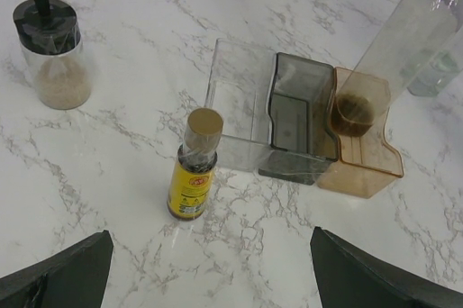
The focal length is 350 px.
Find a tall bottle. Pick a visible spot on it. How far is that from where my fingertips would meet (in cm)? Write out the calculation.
Where the fingertips would meet: at (209, 238), depth: about 14.9 cm
Tall bottle: at (429, 16), depth: about 34.2 cm
Forward = object depth - fingertip depth = 34.2 - 14.9 = 19.3 cm
Right of the fingertips: about 21.4 cm
Down from the fingertips: about -19.3 cm
Distance = sqrt(forward^2 + right^2 + down^2) = sqrt(19.3^2 + 21.4^2 + (-19.3)^2) = 34.7 cm
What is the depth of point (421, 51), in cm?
37.2
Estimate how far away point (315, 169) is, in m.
0.416
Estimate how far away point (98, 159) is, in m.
0.418
